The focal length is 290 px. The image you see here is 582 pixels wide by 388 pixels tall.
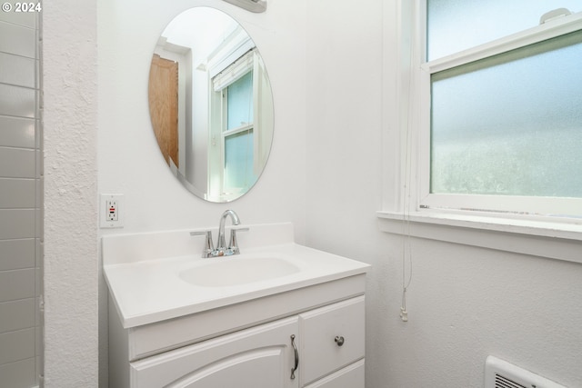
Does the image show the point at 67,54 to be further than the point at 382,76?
No

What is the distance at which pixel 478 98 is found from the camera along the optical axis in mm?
927

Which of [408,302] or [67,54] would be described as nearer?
[67,54]

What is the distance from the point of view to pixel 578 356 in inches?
26.1

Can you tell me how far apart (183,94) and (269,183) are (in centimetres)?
54

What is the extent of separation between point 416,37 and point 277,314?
1079 millimetres

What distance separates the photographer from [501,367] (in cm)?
76

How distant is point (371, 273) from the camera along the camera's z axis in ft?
3.80

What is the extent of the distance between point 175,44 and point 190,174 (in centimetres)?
53

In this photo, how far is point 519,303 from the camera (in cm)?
76

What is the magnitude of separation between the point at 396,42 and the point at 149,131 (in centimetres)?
98

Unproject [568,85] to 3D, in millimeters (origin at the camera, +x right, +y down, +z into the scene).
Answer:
(723, -282, 747)

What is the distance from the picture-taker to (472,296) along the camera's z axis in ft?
2.79

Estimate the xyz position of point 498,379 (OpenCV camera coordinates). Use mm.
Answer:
(558, 498, 770)

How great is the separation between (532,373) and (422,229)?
0.45 metres

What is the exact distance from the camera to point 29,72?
1.12 m

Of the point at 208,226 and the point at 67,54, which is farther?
the point at 208,226

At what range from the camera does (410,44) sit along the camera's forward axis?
107 centimetres

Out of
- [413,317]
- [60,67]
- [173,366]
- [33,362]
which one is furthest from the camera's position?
[33,362]

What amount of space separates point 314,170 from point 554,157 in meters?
0.91

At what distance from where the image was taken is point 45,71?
0.53m

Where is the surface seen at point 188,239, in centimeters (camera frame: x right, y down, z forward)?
(-41, 18, 116)

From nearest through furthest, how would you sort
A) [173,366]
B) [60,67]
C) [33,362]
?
1. [60,67]
2. [173,366]
3. [33,362]
